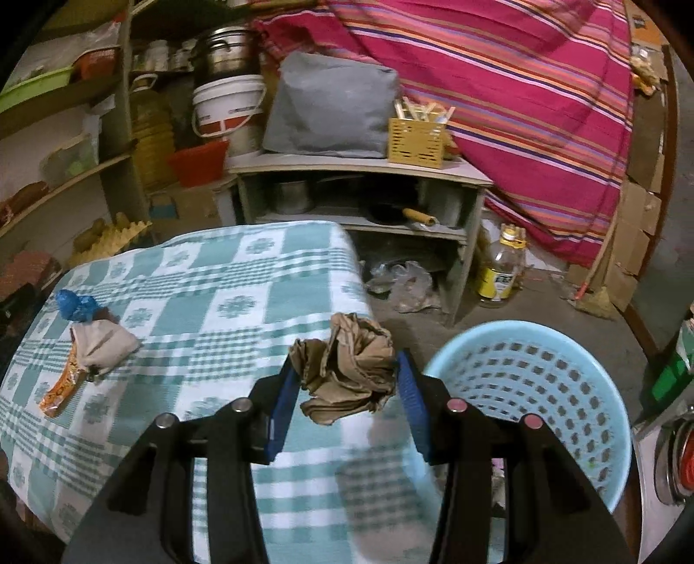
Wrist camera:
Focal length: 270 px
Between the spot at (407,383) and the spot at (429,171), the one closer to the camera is the spot at (407,383).
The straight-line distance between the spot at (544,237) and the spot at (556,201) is 19.8 cm.
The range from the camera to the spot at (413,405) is 8.4 cm.
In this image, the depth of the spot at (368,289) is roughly 102.6 cm.
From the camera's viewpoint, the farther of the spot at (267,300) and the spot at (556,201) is the spot at (556,201).
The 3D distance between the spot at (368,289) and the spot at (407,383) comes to 93.2 cm.
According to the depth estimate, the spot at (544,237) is 102.2 cm from the camera.
